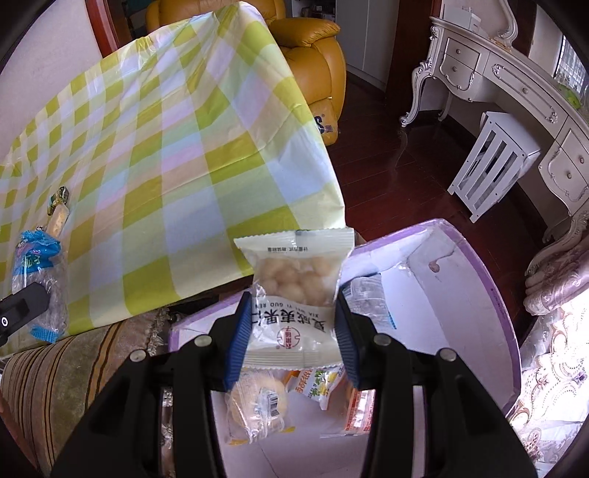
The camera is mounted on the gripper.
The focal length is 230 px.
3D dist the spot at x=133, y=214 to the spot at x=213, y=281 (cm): 13.0
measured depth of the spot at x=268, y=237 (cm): 12.8
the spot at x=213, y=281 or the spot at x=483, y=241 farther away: spot at x=483, y=241
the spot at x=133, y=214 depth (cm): 20.1
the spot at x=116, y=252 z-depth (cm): 18.1
